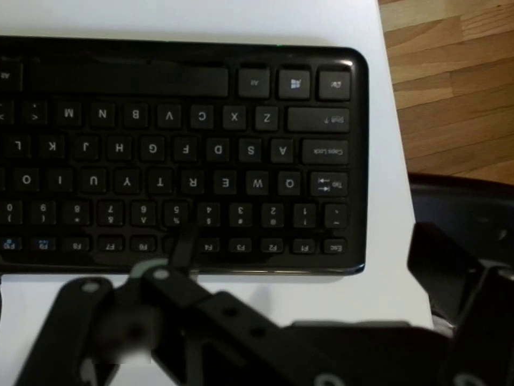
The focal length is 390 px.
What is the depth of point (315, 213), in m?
0.23
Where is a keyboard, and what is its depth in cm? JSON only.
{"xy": [71, 143], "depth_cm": 22.8}
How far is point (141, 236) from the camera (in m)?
0.23
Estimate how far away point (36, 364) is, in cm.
8.2
